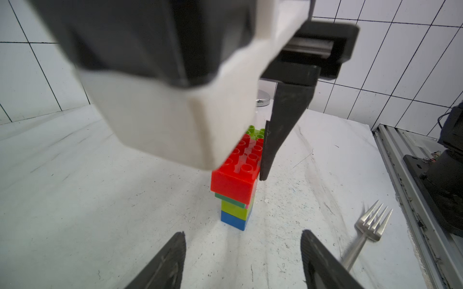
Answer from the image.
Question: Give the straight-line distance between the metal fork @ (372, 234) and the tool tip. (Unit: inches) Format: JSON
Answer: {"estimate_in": 8.0}

